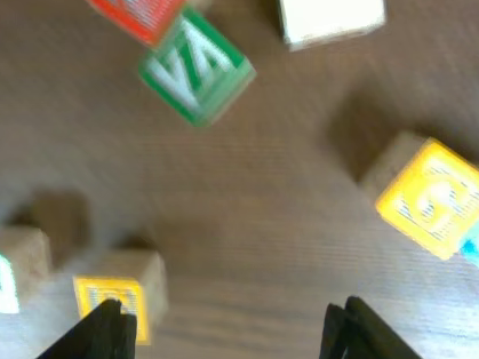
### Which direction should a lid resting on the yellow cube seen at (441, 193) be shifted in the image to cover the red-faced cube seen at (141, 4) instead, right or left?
left

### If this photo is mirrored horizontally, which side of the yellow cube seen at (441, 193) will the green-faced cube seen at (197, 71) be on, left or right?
right

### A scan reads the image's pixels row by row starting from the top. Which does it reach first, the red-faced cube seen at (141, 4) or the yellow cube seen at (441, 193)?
the red-faced cube

